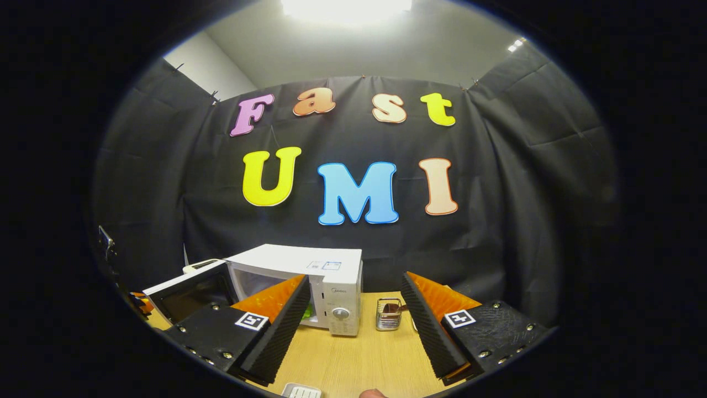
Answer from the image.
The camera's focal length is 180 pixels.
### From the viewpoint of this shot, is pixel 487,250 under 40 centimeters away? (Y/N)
N

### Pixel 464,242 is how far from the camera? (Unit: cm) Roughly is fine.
71 centimeters

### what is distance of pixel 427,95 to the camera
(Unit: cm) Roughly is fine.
81 centimeters

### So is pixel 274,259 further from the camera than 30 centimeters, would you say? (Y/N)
Y

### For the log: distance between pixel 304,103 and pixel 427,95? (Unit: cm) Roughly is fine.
73 centimeters

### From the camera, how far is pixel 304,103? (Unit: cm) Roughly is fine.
81 centimeters

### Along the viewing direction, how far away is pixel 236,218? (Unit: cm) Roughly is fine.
74 centimeters

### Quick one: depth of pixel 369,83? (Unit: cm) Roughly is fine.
83 centimeters

